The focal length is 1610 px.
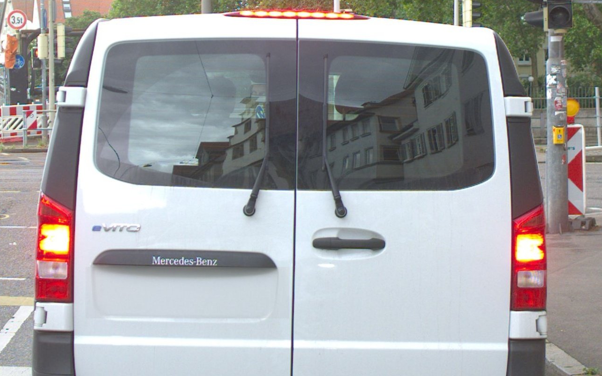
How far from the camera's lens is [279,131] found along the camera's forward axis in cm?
544

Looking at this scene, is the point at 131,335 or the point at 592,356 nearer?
the point at 131,335

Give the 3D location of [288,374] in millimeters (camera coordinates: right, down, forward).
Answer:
(-44, 630, 5484)

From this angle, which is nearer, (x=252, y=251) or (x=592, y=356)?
(x=252, y=251)

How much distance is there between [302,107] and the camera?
5.39 m

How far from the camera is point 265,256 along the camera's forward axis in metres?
5.45

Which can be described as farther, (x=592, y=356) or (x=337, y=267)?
(x=592, y=356)

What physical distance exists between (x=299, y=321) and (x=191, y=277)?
0.40 m

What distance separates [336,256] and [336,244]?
0.17 ft

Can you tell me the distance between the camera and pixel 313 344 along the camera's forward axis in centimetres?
545

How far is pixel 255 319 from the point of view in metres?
5.47

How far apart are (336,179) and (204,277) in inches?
22.0

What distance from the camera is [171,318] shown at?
17.8ft

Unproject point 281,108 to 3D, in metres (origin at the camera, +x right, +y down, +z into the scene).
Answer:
(-0.07, -0.27, 5.47)

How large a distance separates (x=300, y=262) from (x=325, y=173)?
32cm

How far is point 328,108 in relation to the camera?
548 centimetres

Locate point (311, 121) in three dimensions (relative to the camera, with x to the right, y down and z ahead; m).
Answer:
(0.03, -0.22, 5.49)

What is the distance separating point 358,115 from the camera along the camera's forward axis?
214 inches

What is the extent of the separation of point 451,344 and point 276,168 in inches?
33.6

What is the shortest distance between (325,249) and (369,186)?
0.93ft

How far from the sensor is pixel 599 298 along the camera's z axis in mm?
12162
